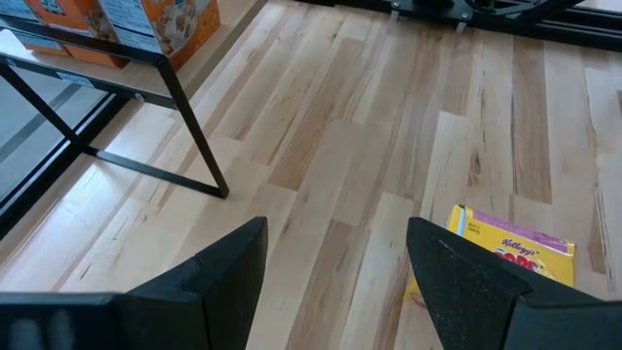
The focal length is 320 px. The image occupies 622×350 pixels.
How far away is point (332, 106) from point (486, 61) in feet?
0.819

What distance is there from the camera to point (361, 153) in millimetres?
382

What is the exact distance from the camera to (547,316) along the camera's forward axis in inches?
1.97

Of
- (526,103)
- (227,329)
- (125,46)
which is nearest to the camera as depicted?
(227,329)

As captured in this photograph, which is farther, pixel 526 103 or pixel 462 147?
pixel 526 103

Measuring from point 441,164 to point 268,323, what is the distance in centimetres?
25.6

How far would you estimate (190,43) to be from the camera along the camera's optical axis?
0.803ft

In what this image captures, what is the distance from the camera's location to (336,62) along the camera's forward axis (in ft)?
1.553

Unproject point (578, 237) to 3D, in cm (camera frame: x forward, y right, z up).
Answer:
(31.9, 27.2, -6.1)

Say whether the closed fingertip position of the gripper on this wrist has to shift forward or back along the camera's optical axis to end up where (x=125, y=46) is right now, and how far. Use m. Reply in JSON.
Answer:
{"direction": "forward", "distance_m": 0.097}

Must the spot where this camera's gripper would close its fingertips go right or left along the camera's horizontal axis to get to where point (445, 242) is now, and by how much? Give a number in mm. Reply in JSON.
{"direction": "right", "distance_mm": 25}

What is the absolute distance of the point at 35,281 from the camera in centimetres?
30.4

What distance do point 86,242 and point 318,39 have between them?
420mm

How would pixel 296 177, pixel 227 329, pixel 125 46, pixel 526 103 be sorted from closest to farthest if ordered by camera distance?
pixel 227 329
pixel 125 46
pixel 296 177
pixel 526 103

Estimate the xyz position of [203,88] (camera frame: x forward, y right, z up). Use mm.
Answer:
(447, -156, 127)

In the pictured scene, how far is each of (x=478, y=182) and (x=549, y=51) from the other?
29.2 cm

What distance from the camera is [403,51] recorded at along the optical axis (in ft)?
1.589

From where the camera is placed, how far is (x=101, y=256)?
0.317m

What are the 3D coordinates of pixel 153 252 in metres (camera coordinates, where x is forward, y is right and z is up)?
(0.318, -0.163, -0.075)

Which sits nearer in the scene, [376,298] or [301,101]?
[376,298]

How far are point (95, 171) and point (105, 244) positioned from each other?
101 millimetres

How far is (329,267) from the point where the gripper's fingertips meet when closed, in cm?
21.0

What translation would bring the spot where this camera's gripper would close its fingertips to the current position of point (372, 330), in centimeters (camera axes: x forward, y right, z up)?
(16.8, 4.3, -11.5)

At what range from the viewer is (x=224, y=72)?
1.525 ft

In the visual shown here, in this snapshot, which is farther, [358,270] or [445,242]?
[358,270]

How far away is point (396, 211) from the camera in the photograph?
1.112ft

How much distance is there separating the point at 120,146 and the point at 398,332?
1.255 feet
